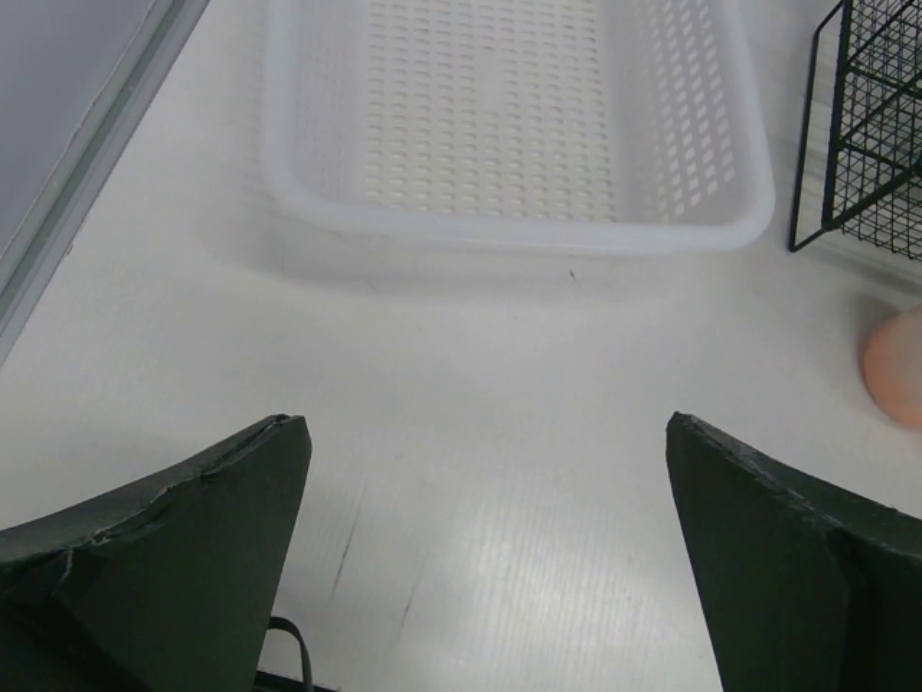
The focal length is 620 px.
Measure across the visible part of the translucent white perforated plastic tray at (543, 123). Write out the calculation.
Actual size ~ 26.7 cm
Opposite edges: (262, 126), (762, 126)
Apparent size = 762 - 262 = 500 px
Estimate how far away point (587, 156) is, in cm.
44.5
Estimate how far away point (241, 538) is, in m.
0.111
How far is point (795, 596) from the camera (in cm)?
8.4
